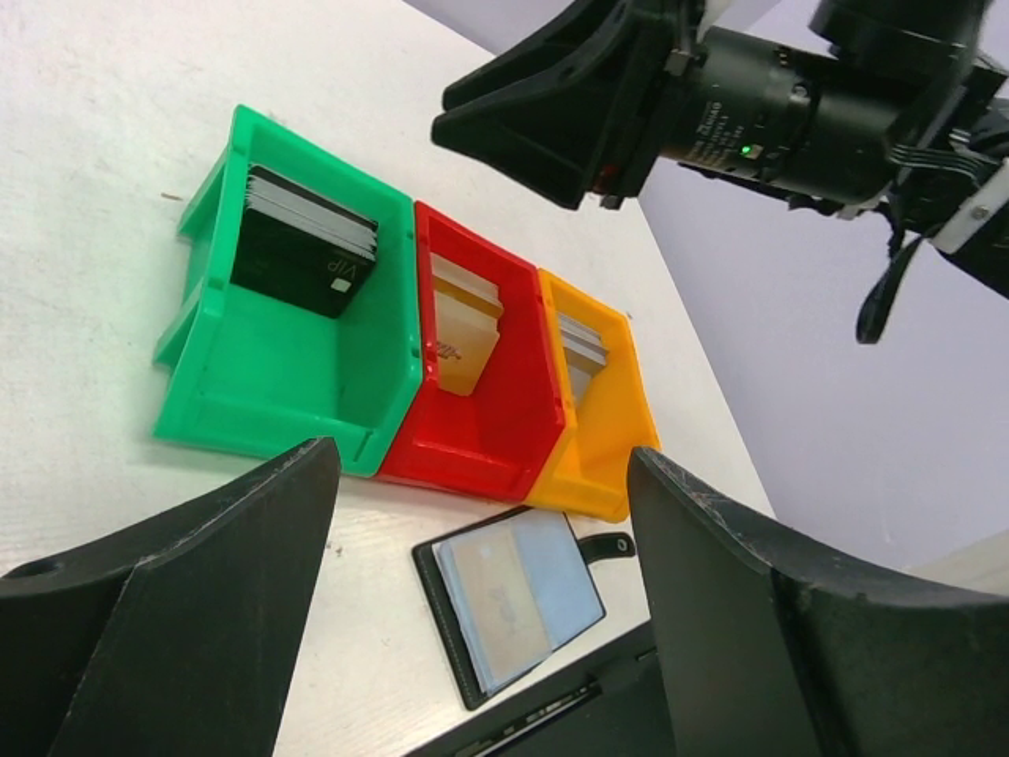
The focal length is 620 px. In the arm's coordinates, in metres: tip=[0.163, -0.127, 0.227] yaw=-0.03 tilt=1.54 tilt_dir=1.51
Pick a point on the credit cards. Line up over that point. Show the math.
Credit cards: at (308, 245)
Where the gripper would land: (162, 626)
Offset right in the image ≈ -0.002 m
Offset up in the image ≈ 0.211 m
Image right, in the arm's axes = (cos(yaw), sin(yaw)) = (cos(-0.03), sin(-0.03)) = (1.000, -0.030)
Image up, in the arm's axes = (-sin(yaw), cos(yaw)) = (0.030, 1.000)
Move = offset right × image right + offset up × image up = -0.002 × (1.000, -0.030) + 0.211 × (0.030, 1.000) = (0.004, 0.211) m
Goal = tip + move = (0.163, -0.127) + (0.004, 0.211) = (0.167, 0.084) m
Length of the move = √(0.004² + 0.211²) = 0.211 m
Lined up to begin with (within 0.02 m)? 0.211 ≥ 0.02, so no
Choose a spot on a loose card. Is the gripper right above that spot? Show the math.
Loose card: at (513, 592)
Where the gripper would land: (162, 626)
Offset right in the image ≈ 0.207 m
Offset up in the image ≈ 0.061 m
Image right, in the arm's axes = (cos(yaw), sin(yaw)) = (cos(-0.03), sin(-0.03)) = (1.000, -0.030)
Image up, in the arm's axes = (-sin(yaw), cos(yaw)) = (0.030, 1.000)
Move = offset right × image right + offset up × image up = 0.207 × (1.000, -0.030) + 0.061 × (0.030, 1.000) = (0.209, 0.055) m
Goal = tip + move = (0.163, -0.127) + (0.209, 0.055) = (0.372, -0.072) m
Length of the move = √(0.209² + 0.055²) = 0.216 m
Lined up (within 0.02 m)? 0.216 ≥ 0.02, so no
